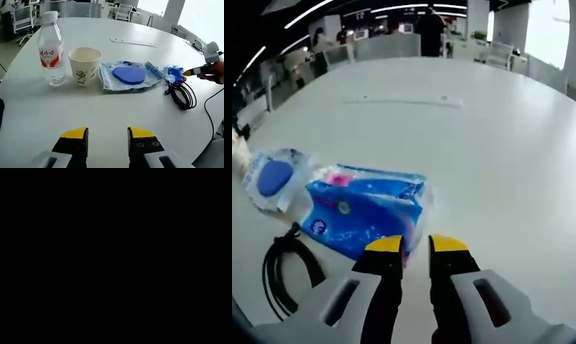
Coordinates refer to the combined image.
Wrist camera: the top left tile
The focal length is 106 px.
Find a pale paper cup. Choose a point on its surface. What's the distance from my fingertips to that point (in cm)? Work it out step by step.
Where the fingertips would meet: at (106, 122), depth ≈ 12.4 cm
Pale paper cup: at (84, 66), depth ≈ 21.3 cm
Forward = object depth − fingertip depth = 21.3 − 12.4 = 8.9 cm
Right of the fingertips ≈ -4.6 cm
Down from the fingertips ≈ -8.2 cm
Straight-line distance = √(forward² + right² + down²) = √(8.9² + (-4.6)² + (-8.2)²) = 12.9 cm
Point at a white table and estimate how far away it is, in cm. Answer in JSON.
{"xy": [34, 112], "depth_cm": 18.3}
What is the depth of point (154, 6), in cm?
282.1
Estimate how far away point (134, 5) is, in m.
3.825
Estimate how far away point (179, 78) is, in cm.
36.2
